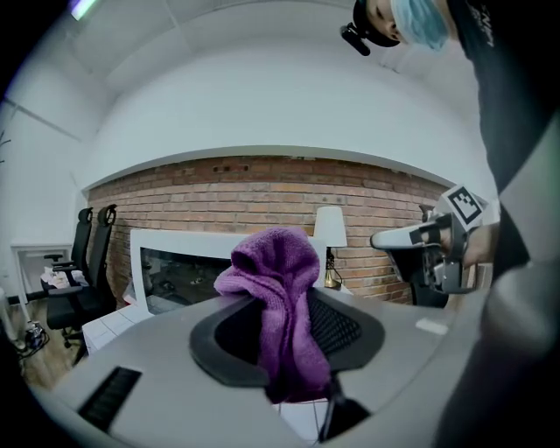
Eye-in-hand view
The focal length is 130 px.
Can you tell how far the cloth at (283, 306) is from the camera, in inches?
3.4 inches
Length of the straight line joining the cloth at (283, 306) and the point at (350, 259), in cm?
72.3 centimetres
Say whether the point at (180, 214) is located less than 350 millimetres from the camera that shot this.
Nope
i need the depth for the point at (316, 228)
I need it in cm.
58.5 centimetres
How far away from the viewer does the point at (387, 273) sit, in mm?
672 millimetres
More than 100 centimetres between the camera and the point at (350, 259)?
Nope
